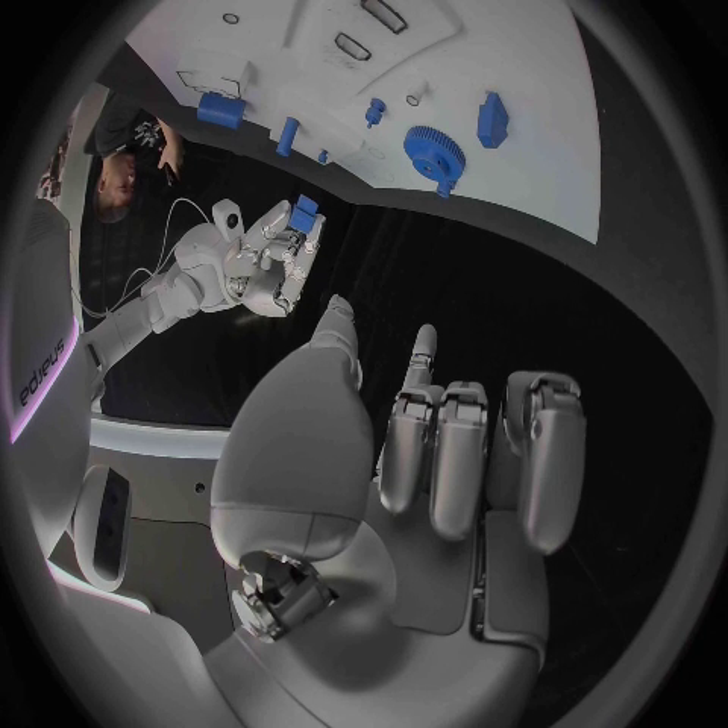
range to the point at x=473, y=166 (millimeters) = 145
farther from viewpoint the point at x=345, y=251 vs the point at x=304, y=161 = point at x=345, y=251
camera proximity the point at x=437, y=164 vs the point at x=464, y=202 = point at x=437, y=164
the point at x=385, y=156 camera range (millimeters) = 219
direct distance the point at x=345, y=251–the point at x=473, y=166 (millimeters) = 1147
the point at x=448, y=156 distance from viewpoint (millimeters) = 140
